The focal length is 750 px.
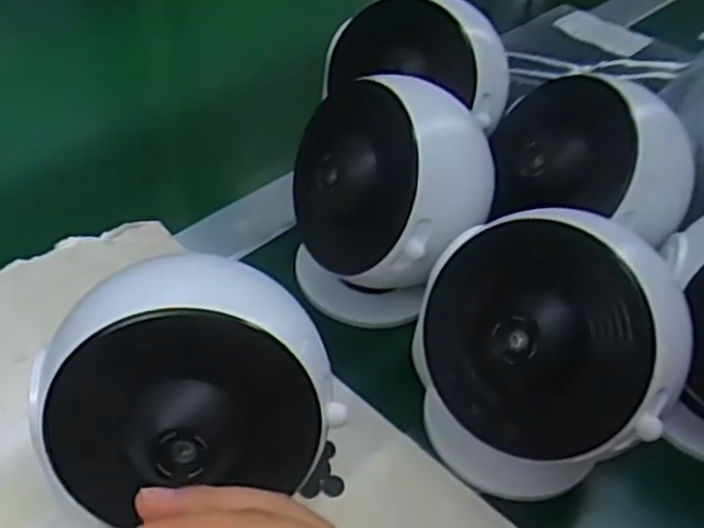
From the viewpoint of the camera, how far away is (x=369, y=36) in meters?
0.45

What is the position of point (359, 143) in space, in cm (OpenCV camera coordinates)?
(0.4, -6.0, 37.5)

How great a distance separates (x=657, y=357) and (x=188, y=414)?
175mm

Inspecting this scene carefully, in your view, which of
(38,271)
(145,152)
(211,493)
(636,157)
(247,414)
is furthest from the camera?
(145,152)

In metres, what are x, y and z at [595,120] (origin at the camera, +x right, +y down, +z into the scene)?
(0.124, -0.073, 0.389)

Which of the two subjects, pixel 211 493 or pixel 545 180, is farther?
pixel 545 180

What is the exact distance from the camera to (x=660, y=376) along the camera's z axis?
288 millimetres

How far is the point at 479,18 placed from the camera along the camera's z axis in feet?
1.48

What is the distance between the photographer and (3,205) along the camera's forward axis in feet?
4.65

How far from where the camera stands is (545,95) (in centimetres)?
41.2

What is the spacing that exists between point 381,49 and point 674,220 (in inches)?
7.47

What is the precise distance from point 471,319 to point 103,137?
1102mm

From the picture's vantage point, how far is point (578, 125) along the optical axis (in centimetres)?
39.4

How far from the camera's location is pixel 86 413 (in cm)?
27.2

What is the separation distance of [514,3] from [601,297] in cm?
31.0

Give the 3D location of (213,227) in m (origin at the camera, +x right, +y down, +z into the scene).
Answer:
(-0.088, -0.023, 0.471)

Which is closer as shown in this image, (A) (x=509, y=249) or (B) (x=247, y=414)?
(B) (x=247, y=414)

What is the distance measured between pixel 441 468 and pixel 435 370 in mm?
56

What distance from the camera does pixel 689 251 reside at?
0.34 meters

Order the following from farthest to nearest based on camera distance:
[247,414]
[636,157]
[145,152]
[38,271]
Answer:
[145,152]
[38,271]
[636,157]
[247,414]

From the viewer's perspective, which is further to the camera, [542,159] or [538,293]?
[542,159]

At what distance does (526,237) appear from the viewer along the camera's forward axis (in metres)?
0.31

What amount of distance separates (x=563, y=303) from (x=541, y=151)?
120 millimetres
